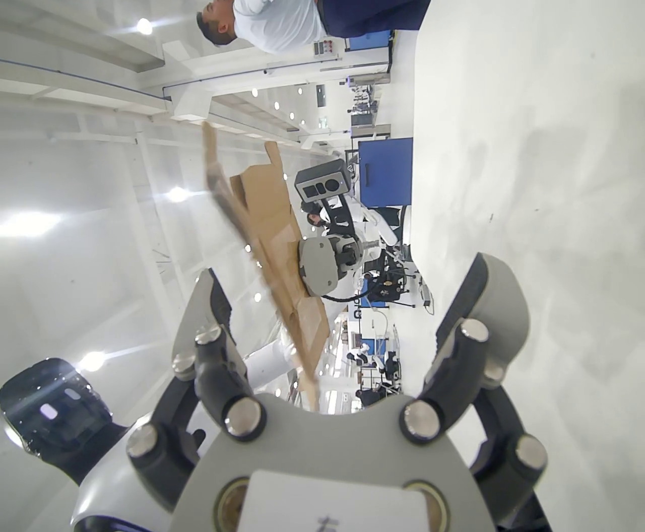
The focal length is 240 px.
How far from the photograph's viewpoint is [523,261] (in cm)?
22.6

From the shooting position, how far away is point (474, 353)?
0.070 meters

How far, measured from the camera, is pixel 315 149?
668.0 centimetres

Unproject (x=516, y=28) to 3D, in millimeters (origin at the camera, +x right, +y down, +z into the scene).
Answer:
(180, -218, 217)

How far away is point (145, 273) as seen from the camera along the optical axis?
13.746ft

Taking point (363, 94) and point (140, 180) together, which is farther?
point (363, 94)

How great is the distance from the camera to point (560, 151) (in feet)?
0.585

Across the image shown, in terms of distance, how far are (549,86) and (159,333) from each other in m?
5.471

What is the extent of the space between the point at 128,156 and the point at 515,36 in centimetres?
553.9

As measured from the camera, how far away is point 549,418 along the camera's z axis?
7.30 inches

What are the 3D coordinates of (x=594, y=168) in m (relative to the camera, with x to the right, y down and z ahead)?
(0.171, -0.056, 0.149)

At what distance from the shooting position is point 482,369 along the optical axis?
6.7 cm

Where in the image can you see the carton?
(267, 201)

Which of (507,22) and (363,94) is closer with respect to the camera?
(507,22)

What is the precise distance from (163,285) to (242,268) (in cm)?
191.0

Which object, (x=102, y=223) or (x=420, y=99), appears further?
(x=102, y=223)

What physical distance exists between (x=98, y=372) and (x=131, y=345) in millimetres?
572

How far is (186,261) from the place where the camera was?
4.889 m
